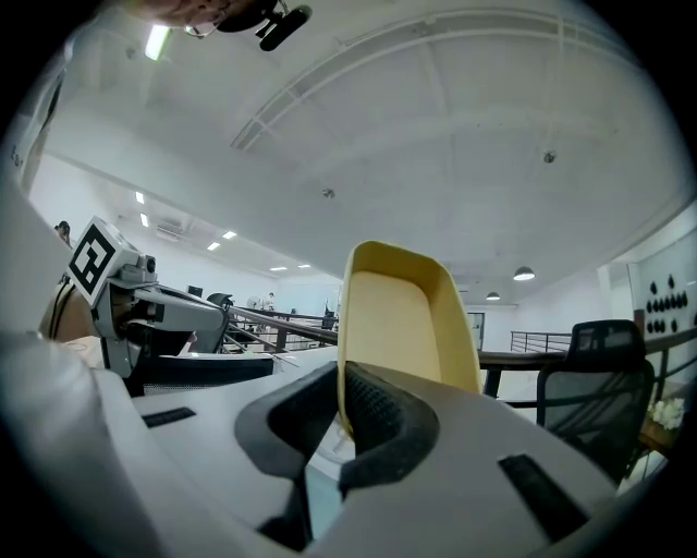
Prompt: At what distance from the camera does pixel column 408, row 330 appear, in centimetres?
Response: 15.6 centimetres

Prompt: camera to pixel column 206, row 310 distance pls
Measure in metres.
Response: 0.150 metres

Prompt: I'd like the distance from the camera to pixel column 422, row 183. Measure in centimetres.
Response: 248.2 centimetres

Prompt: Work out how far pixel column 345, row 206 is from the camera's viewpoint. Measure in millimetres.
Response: 3245 millimetres

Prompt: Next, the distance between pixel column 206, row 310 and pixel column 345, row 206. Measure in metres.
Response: 3.462 metres

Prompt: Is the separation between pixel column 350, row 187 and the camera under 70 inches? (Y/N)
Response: N

